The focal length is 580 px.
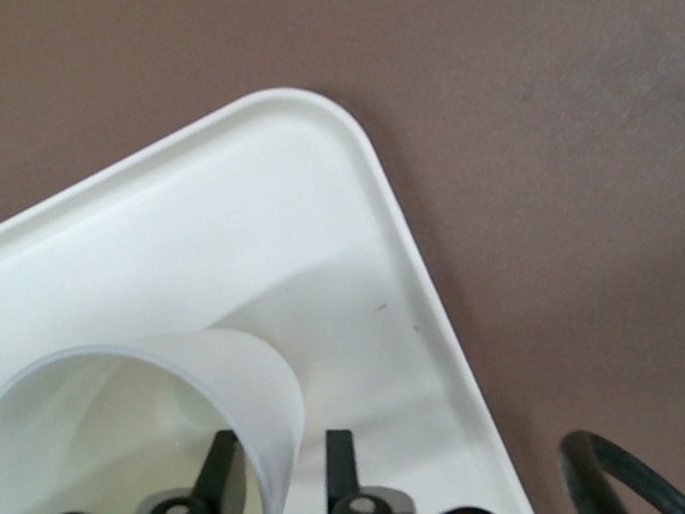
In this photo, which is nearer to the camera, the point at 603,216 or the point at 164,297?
the point at 603,216

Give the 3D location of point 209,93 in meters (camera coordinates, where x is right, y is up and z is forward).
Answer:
(-0.049, 0.060, 0.210)

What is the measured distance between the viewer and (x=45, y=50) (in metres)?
0.219

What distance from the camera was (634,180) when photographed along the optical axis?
0.624 feet

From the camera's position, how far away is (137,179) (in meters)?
0.210

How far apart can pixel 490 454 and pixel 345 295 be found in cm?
7.3

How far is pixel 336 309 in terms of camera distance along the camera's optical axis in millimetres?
204

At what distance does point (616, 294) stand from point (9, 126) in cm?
23.3

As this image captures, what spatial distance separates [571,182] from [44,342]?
0.666ft

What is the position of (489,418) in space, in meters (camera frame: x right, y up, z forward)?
(0.048, -0.053, 0.192)

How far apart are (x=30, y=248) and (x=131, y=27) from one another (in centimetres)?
9.3

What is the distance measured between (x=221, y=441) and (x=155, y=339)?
0.039m

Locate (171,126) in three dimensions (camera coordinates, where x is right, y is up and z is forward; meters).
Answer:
(-0.064, 0.049, 0.213)

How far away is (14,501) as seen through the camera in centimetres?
14.4

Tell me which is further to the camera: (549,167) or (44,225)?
(44,225)

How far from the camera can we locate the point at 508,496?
0.649 ft

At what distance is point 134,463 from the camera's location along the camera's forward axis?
0.186 meters

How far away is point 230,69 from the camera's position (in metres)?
0.209

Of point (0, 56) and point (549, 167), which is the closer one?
point (549, 167)

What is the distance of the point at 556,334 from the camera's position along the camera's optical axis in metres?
0.196

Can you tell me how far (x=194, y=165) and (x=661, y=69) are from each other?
160mm
